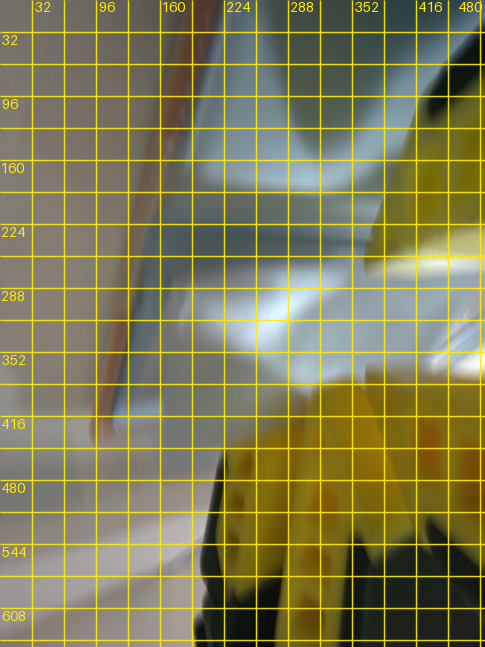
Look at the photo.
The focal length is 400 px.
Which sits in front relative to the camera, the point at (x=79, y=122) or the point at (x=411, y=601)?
point at (x=79, y=122)

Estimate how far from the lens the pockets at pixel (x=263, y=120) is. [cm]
7.0

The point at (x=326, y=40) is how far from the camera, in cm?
6.3

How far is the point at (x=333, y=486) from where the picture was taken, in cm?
8.9

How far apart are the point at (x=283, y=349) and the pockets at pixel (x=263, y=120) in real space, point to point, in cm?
5.4

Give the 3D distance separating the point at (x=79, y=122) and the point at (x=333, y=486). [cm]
8.6

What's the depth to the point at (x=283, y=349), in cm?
10.3

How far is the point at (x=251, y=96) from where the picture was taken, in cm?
6.6

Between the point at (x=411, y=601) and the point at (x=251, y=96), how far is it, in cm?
10.0

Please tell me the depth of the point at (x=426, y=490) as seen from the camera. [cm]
6.4

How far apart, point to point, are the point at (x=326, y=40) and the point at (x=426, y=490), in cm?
7.4

